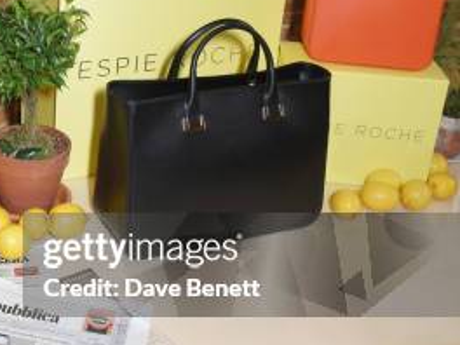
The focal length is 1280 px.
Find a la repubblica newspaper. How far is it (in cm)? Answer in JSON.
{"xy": [28, 342], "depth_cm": 180.5}
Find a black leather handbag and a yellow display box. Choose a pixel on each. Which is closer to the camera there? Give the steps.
Black leather handbag: at (215, 148), depth ≈ 198.4 cm
Yellow display box: at (148, 14), depth ≈ 221.5 cm
Depths: 198.4 < 221.5
Answer: black leather handbag
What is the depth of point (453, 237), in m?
2.147
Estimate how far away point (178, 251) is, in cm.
203.2
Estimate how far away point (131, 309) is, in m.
1.899
